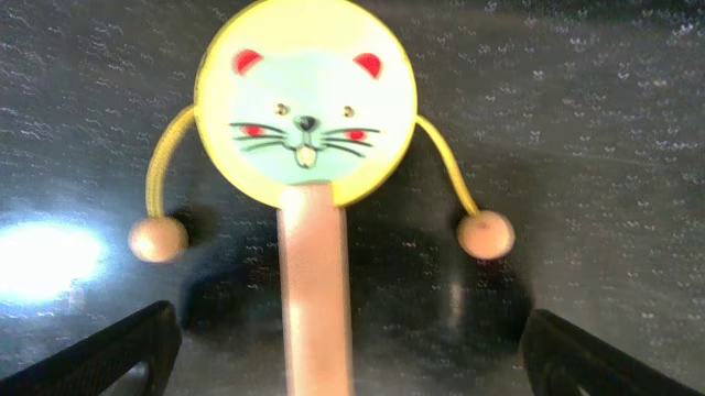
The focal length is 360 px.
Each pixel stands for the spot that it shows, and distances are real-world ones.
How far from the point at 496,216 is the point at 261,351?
0.233ft

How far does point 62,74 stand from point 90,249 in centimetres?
4.6

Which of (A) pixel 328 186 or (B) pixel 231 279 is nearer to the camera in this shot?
(A) pixel 328 186

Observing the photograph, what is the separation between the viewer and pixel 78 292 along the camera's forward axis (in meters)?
0.097

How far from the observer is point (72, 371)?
6.3cm

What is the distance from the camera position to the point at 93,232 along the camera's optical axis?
0.095 meters

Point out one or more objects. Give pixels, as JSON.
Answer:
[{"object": "rattle-drum toy", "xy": [306, 105]}]

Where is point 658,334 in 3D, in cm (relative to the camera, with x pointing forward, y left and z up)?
(10.0, -8.6, -3.7)

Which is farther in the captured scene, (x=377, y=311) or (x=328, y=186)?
(x=377, y=311)

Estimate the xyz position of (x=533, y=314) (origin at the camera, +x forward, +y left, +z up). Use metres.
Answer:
(0.092, -0.047, -0.029)

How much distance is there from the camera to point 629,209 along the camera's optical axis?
9.5cm

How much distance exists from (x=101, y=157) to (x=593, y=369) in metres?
0.123

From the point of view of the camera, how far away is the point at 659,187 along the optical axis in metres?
0.094

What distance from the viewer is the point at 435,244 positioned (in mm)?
94

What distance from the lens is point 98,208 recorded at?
9.5 cm

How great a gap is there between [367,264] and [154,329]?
5.3 cm

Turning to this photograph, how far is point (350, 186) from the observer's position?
76 mm
